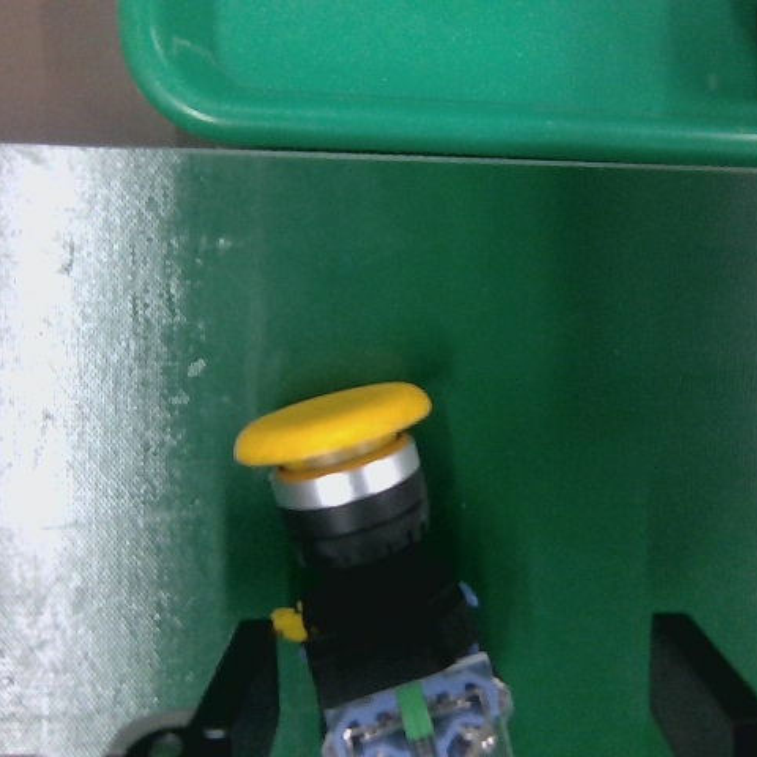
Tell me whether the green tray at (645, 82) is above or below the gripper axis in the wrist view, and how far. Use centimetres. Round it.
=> 14 cm up
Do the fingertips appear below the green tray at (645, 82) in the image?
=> yes
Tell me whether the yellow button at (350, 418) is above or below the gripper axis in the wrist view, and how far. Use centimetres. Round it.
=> 5 cm up
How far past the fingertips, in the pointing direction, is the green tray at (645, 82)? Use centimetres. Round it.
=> 8 cm
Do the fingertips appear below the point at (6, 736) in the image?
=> no
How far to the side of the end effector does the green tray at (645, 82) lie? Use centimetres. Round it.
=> 6 cm right
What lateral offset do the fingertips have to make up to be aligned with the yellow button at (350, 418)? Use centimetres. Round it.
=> 2 cm left
